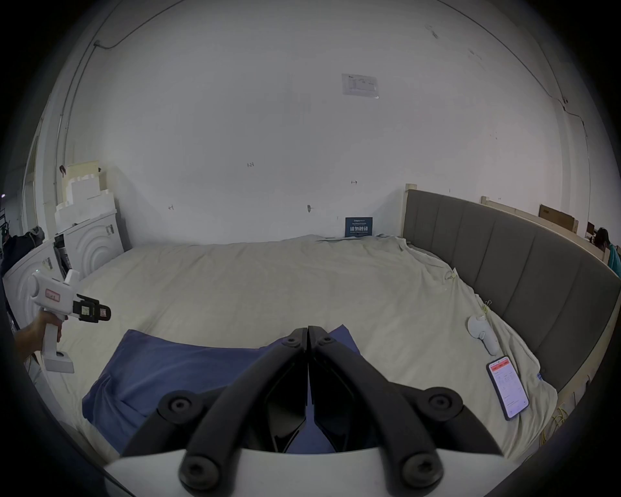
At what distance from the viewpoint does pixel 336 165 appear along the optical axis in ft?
3.240

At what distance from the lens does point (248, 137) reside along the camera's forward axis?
0.908 meters

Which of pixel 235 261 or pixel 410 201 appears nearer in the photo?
pixel 235 261

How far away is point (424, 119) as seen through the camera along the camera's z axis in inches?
33.52

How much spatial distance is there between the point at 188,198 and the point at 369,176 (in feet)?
3.848

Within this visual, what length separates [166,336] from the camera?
36.1cm

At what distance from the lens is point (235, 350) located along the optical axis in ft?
1.163

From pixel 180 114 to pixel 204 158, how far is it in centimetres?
41.3

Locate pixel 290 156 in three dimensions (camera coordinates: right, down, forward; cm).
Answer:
(-11.5, -52.8, 96.5)

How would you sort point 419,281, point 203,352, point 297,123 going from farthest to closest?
point 297,123 → point 419,281 → point 203,352

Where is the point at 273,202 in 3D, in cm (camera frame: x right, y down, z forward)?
(-22.3, -27.8, 105.9)

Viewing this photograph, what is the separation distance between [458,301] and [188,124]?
5.353ft

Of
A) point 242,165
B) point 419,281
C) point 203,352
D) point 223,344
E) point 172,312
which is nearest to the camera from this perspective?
point 203,352

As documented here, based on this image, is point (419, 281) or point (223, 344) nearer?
point (223, 344)

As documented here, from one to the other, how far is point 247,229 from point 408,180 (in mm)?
1076

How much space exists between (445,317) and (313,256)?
22.89 inches

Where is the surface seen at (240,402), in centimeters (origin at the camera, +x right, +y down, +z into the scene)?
(-2.3, 5.0, 4.3)

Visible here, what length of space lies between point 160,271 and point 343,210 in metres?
1.055

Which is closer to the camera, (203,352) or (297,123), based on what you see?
(203,352)

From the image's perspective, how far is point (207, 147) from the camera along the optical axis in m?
0.911

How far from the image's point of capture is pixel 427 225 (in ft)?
2.467

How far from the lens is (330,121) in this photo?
890mm

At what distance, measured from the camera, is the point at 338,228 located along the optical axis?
1126 millimetres
